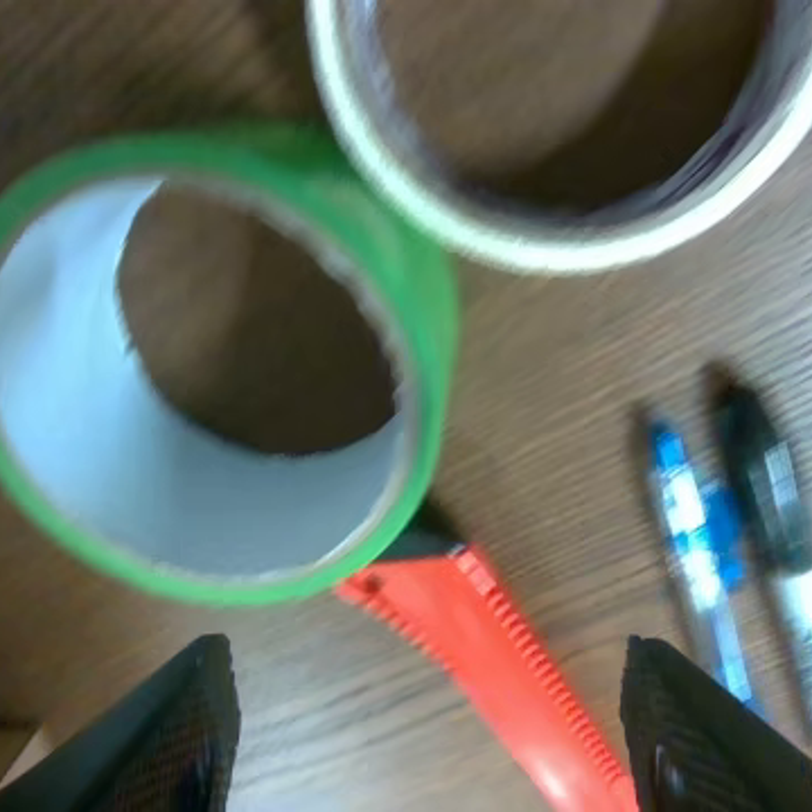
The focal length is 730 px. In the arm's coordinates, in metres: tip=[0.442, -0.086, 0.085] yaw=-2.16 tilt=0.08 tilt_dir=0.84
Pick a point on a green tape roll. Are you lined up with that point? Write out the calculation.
Green tape roll: pixel (206, 519)
Going straight down, the gripper lands at: (463, 392)
Error right in the picture ≈ -0.055 m
Error up in the picture ≈ -0.019 m
Picture right, in the arm's axes = (cos(yaw), sin(yaw)) = (cos(-2.16), sin(-2.16)) = (-0.556, -0.831)
Picture up, in the arm's axes = (-sin(yaw), cos(yaw)) = (0.831, -0.556)
Move = error right × picture right + error up × picture up = -0.055 × (-0.556, -0.831) + (-0.019) × (0.831, -0.556) = (0.015, 0.056) m
Target = tip + move = (0.442, -0.086) + (0.015, 0.056) = (0.457, -0.030) m
Distance to move = √(0.015² + 0.056²) = 0.058 m
Lined up (within 0.02 m)? 0.058 ≥ 0.02, so no
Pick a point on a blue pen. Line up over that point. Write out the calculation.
Blue pen: pixel (693, 560)
Going straight down, the gripper lands at: (463, 392)
Error right in the picture ≈ 0.060 m
Error up in the picture ≈ -0.041 m
Picture right, in the arm's axes = (cos(yaw), sin(yaw)) = (cos(-2.16), sin(-2.16)) = (-0.556, -0.831)
Picture up, in the arm's axes = (-sin(yaw), cos(yaw)) = (0.831, -0.556)
Move = error right × picture right + error up × picture up = 0.060 × (-0.556, -0.831) + (-0.041) × (0.831, -0.556) = (-0.067, -0.027) m
Target = tip + move = (0.442, -0.086) + (-0.067, -0.027) = (0.375, -0.113) m
Distance to move = √((-0.067)² + (-0.027)²) = 0.072 m
Lined up to begin with (within 0.02 m)? 0.072 ≥ 0.02, so no
